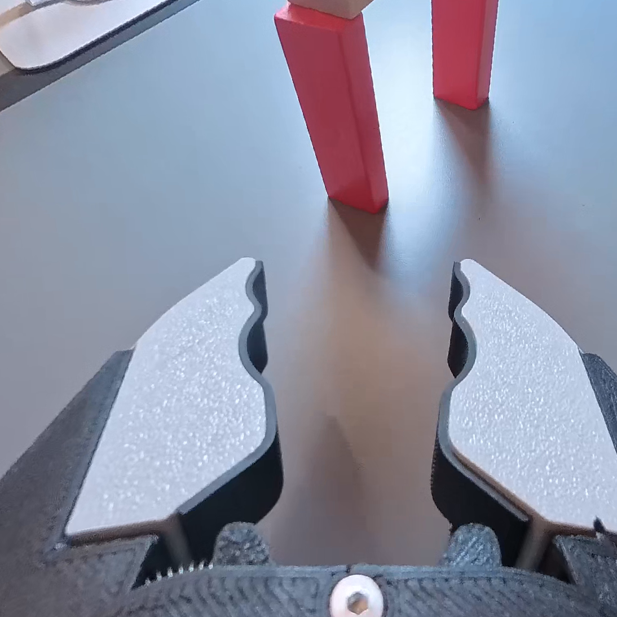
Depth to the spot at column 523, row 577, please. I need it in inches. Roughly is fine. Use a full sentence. Along the camera's viewing axis, the spot at column 523, row 577 is 2 in out.
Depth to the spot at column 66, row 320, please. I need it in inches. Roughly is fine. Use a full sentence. Along the camera's viewing axis, the spot at column 66, row 320 is 9 in out.
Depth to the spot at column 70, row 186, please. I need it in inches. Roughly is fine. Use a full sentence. Along the camera's viewing axis, the spot at column 70, row 186 is 11 in out.
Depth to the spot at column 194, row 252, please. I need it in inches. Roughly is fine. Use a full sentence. Along the camera's viewing axis, the spot at column 194, row 252 is 9 in out.
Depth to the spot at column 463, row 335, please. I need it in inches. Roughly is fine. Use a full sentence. Along the camera's viewing axis, the spot at column 463, row 335 is 4 in out.
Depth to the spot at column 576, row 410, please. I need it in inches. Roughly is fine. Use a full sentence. Along the camera's viewing axis, the spot at column 576, row 410 is 3 in out.
